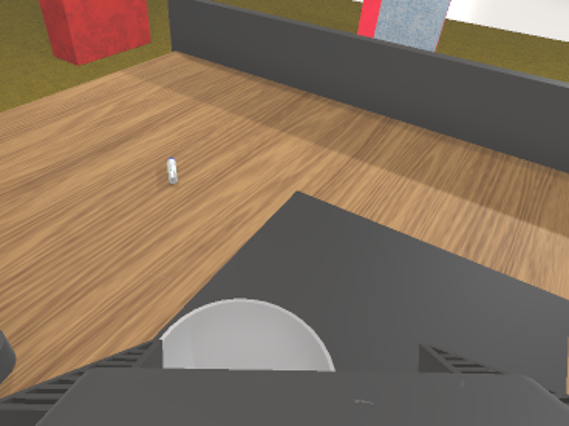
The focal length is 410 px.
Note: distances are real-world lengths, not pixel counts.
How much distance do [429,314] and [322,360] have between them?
13.0cm

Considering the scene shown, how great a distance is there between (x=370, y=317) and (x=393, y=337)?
25 mm

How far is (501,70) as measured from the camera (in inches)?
22.08

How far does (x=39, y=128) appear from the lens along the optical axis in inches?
21.98

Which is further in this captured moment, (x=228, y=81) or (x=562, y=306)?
(x=228, y=81)

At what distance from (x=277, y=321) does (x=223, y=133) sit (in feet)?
1.14

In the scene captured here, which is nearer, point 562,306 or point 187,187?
point 562,306

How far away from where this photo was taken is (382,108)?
668mm

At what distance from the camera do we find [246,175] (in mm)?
513

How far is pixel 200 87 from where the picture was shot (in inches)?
27.84

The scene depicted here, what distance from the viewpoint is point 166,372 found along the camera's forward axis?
0.10m

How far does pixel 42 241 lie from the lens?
39.5cm

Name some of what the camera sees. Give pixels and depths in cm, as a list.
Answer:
- battery (172, 170): 48.9 cm

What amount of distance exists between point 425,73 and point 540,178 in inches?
8.29

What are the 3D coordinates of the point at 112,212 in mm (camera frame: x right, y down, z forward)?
(-191, -1, 438)

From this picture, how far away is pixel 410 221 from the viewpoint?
47.0cm

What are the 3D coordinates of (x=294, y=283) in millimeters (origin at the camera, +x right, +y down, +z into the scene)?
(9, 66, 384)

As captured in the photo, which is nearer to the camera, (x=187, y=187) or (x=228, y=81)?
(x=187, y=187)
